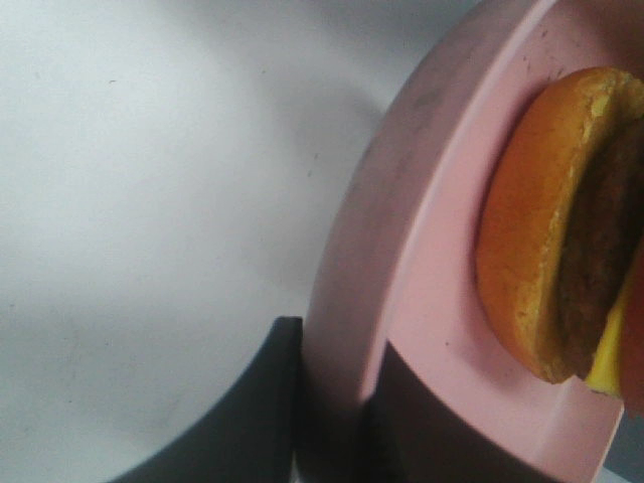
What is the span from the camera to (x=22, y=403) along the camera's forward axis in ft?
0.683

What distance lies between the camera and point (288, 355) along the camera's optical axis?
95mm

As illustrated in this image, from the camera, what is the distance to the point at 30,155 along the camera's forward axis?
0.617ft

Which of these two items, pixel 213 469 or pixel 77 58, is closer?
pixel 213 469

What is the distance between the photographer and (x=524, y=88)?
0.146 metres

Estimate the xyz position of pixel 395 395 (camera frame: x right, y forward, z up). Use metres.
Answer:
(0.012, 0.082, -0.028)

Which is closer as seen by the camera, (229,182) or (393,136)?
(393,136)

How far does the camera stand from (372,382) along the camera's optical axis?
83 mm

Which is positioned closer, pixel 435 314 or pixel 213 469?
pixel 213 469

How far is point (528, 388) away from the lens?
6.93 inches

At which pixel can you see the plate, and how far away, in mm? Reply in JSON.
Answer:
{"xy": [401, 252], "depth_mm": 75}

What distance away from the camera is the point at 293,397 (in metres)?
0.086

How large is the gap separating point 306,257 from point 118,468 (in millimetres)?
138

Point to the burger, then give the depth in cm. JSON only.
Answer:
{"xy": [565, 222], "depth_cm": 13.4}

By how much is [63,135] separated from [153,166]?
0.119 feet

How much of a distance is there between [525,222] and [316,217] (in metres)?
0.153

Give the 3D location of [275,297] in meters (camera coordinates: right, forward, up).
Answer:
(-0.026, 0.275, -0.041)

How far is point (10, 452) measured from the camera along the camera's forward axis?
8.27 inches

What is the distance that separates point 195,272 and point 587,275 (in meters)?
0.171
